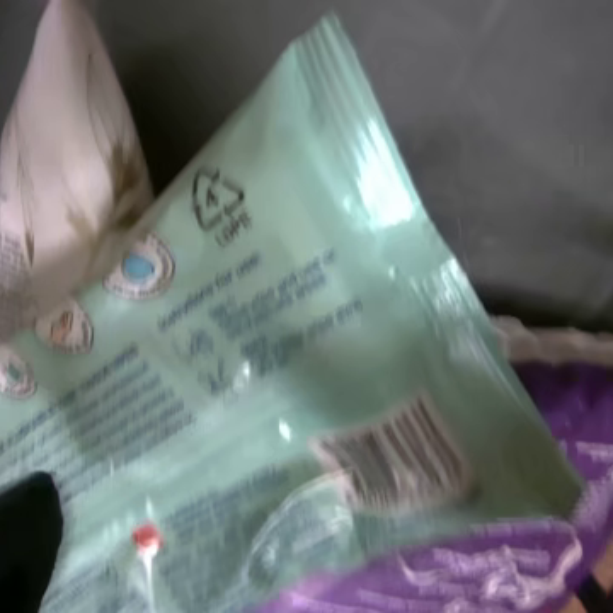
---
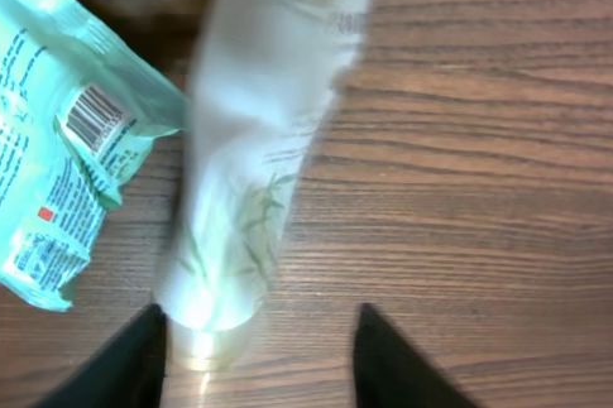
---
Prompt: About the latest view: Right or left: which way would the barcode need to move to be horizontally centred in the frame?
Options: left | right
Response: right

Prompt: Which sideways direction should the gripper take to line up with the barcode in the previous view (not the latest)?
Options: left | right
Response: right

